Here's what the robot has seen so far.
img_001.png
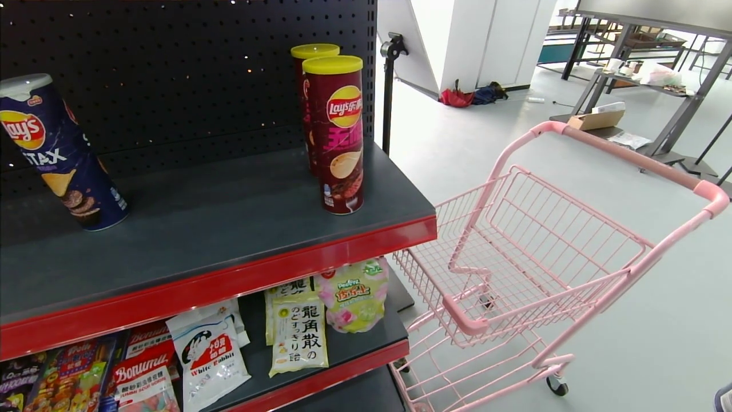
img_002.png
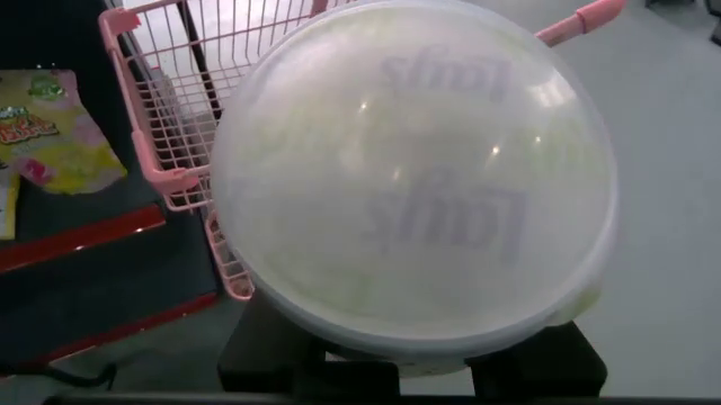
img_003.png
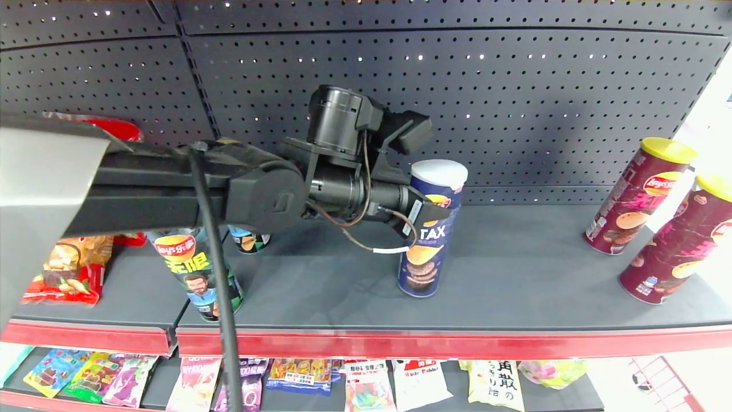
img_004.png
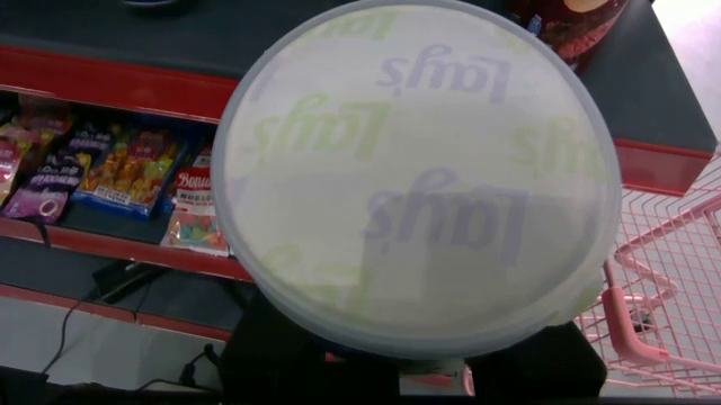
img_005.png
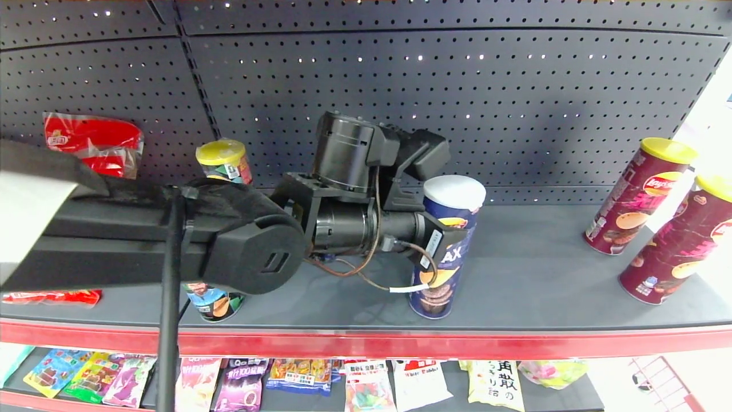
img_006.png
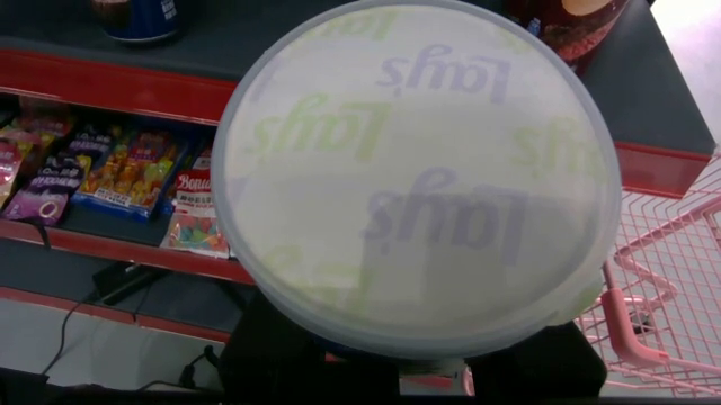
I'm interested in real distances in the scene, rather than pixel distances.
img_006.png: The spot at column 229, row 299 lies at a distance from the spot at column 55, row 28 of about 0.80 metres.
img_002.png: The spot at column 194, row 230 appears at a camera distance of 0.99 metres.
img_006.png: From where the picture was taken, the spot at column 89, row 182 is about 0.71 metres away.
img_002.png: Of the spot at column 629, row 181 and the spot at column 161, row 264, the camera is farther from the spot at column 629, row 181.
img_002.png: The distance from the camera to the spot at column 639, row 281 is 1.37 metres.
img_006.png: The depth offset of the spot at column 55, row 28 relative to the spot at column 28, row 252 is -0.71 metres.
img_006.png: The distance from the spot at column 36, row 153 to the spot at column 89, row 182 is 0.15 metres.
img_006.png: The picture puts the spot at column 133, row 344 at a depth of 1.06 metres.
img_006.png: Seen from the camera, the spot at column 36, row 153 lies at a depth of 0.74 metres.
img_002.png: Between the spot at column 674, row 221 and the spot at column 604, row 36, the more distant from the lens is the spot at column 604, row 36.
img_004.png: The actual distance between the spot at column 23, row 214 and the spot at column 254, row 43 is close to 0.66 metres.
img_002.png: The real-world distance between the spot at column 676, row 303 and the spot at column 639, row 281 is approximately 0.13 metres.
